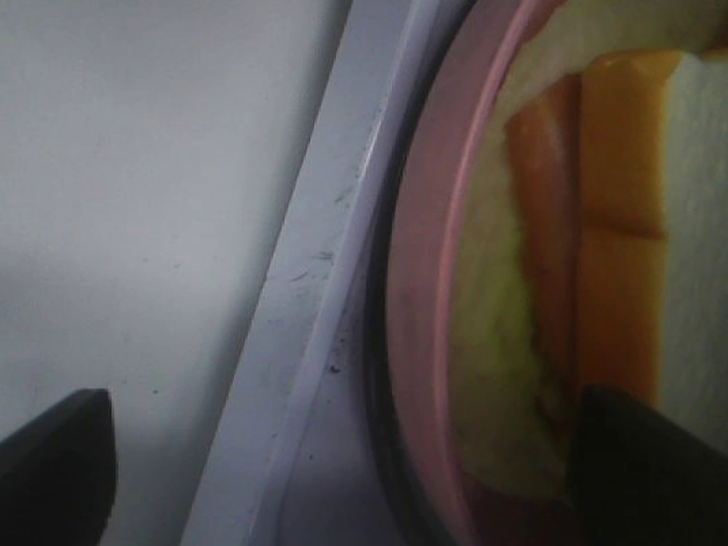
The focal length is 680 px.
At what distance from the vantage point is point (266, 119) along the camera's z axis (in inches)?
8.02

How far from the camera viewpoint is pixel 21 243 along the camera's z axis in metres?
0.17

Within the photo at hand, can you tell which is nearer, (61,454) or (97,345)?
(61,454)

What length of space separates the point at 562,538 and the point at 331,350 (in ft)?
0.28

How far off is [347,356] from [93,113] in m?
0.09

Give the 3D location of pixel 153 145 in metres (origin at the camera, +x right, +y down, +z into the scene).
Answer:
(-0.058, -0.035, 0.185)

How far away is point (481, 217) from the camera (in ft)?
0.57

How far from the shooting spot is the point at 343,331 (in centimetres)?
17.8

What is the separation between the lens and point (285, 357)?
173 millimetres

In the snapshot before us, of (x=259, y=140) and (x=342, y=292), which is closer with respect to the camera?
(x=342, y=292)

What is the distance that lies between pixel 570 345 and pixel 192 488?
0.402ft

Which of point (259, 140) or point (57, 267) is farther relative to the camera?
point (259, 140)

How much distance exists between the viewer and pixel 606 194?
170 mm

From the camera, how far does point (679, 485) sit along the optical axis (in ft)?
0.30

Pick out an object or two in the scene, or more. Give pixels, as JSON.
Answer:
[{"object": "round pink plate", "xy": [418, 302]}]

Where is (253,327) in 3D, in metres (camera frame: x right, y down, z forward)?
(-0.031, 0.015, 0.189)

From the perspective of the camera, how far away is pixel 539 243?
0.18 meters

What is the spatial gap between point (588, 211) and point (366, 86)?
65 millimetres
